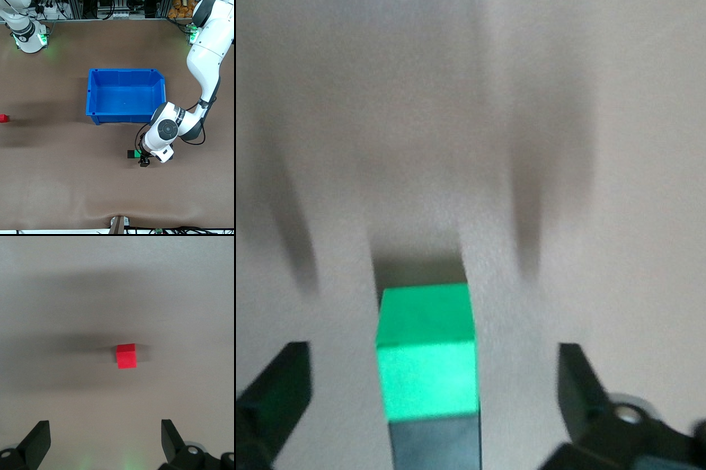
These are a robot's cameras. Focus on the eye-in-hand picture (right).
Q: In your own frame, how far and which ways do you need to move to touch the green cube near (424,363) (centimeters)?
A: 0.2 cm left, 1.3 cm up and 2.0 cm back
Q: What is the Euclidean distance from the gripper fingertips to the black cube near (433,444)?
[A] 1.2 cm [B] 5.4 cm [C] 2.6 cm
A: [C] 2.6 cm
